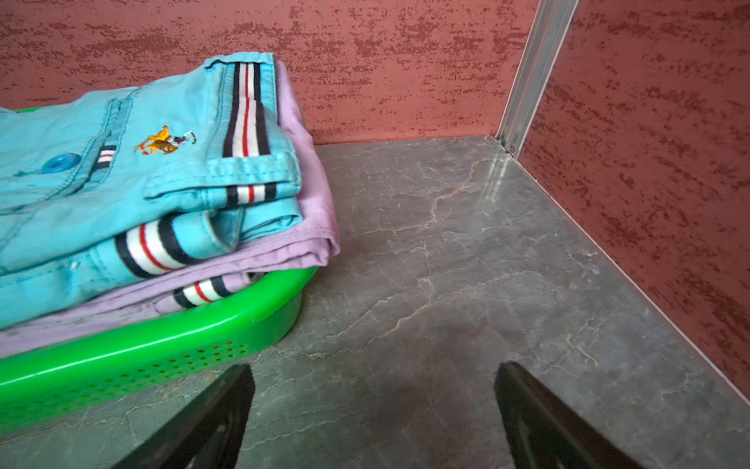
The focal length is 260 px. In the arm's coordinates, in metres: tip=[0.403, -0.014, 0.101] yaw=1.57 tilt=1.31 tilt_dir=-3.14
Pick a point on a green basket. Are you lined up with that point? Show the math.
Green basket: pixel (58, 378)
Where the gripper would land if lowered vertically: (375, 448)
Offset right in the picture ≈ -0.133 m
Offset up in the picture ≈ 0.007 m
Picture right, in the arm's axes = (cos(yaw), sin(yaw)) = (cos(1.57), sin(1.57)) = (0.001, 1.000)
Picture up, in the arm's axes = (-sin(yaw), cos(yaw)) = (-1.000, 0.001)
Move = offset right × picture right + offset up × picture up = -0.133 × (0.001, 1.000) + 0.007 × (-1.000, 0.001) = (-0.007, -0.133) m
Target = tip + move = (0.403, -0.014) + (-0.007, -0.133) = (0.396, -0.147) m
Distance to move = √((-0.007)² + (-0.133)²) = 0.133 m
Lined up (within 0.02 m)? 0.133 ≥ 0.02, so no
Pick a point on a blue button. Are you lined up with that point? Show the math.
Blue button: pixel (63, 162)
Where the gripper would land if lowered vertically: (375, 448)
Offset right in the picture ≈ -0.177 m
Offset up in the picture ≈ 0.099 m
Picture right, in the arm's axes = (cos(yaw), sin(yaw)) = (cos(1.57), sin(1.57)) = (0.001, 1.000)
Picture up, in the arm's axes = (-sin(yaw), cos(yaw)) = (-1.000, 0.001)
Move = offset right × picture right + offset up × picture up = -0.177 × (0.001, 1.000) + 0.099 × (-1.000, 0.001) = (-0.099, -0.177) m
Target = tip + move = (0.403, -0.014) + (-0.099, -0.177) = (0.304, -0.191) m
Distance to move = √((-0.099)² + (-0.177)²) = 0.203 m
Lined up (within 0.02 m)? 0.203 ≥ 0.02, so no
